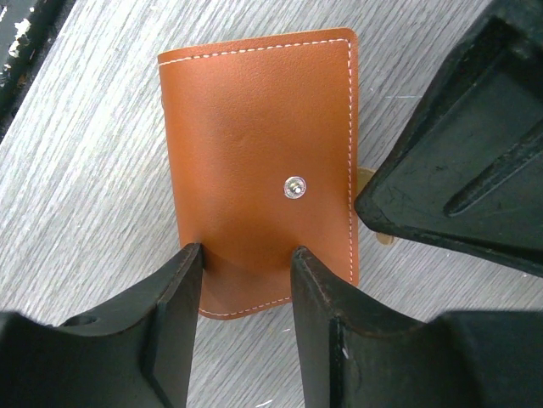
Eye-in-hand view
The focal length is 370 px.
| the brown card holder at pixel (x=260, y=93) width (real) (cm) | 7 |
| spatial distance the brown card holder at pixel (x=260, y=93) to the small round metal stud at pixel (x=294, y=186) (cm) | 4 |
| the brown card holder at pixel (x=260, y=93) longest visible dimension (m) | 0.10 |
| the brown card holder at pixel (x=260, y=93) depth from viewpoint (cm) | 12 |
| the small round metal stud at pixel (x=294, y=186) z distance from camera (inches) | 5 |
